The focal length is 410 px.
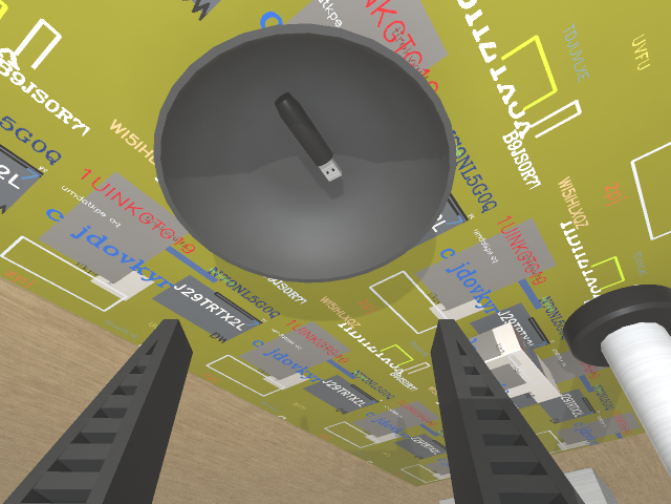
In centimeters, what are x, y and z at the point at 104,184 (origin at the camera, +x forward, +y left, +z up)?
(24.1, 13.6, 4.0)

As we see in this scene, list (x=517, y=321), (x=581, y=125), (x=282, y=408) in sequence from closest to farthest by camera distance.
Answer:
(x=581, y=125), (x=517, y=321), (x=282, y=408)

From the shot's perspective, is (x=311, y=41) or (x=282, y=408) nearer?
(x=311, y=41)

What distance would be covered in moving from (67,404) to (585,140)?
82.79 inches

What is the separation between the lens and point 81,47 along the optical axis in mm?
189

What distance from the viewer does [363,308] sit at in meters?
0.33

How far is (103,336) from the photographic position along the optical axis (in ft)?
4.61

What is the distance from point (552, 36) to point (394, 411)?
0.39 metres

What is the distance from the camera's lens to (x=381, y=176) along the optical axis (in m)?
0.23

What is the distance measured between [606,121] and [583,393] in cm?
33.3

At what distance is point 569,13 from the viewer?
0.18 m

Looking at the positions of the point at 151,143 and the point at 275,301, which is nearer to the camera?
the point at 151,143

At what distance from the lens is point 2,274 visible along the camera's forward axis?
292 millimetres

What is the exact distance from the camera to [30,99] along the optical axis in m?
0.20

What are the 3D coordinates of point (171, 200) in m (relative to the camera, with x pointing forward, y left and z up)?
(0.202, 0.081, 0.025)

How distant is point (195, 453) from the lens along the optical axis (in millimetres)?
2148

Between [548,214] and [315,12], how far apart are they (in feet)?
0.61
